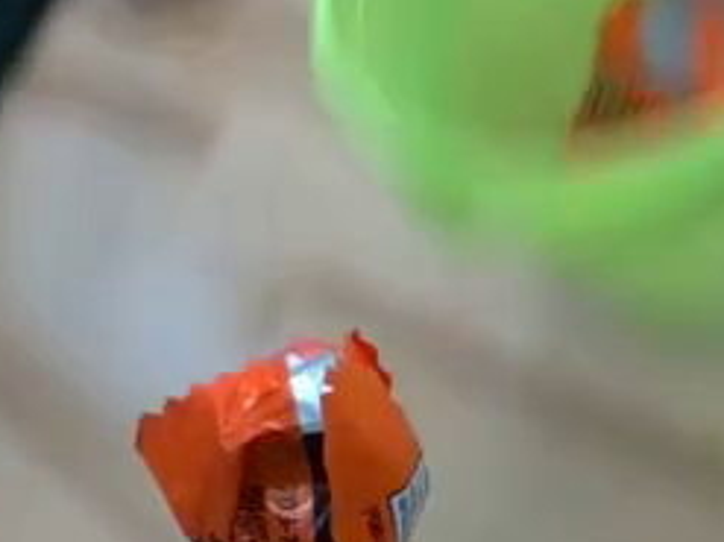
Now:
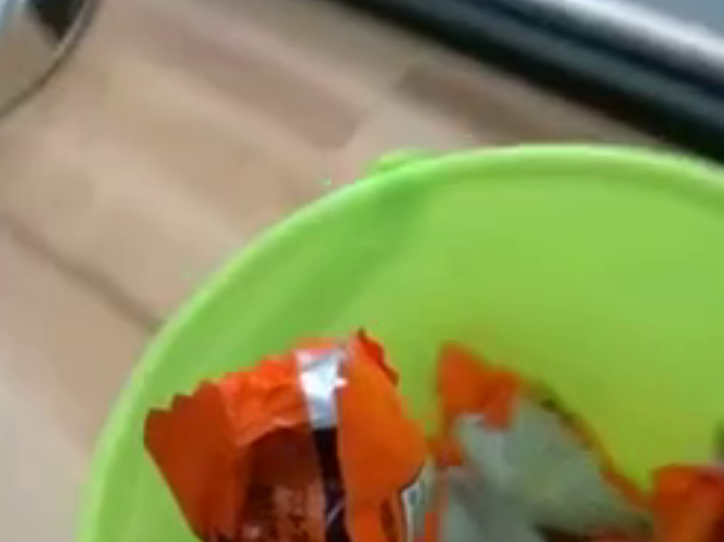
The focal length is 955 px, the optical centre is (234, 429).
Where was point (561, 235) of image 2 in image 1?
out of view
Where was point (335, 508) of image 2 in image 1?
moved
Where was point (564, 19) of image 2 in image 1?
out of view
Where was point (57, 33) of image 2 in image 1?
out of view
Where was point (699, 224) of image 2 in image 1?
out of view
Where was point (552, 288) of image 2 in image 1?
out of view
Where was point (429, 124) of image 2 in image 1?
out of view
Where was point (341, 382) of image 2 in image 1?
moved
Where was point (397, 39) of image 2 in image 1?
out of view
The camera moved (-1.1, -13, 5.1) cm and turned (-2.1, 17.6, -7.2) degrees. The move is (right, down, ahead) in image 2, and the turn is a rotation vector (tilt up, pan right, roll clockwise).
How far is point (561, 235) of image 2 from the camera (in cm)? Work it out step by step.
In image 1: out of view, so can't triangulate
Depth ~ 18.2 cm
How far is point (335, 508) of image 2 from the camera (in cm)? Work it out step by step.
In image 1: it moved, so can't triangulate
Depth ~ 8.4 cm
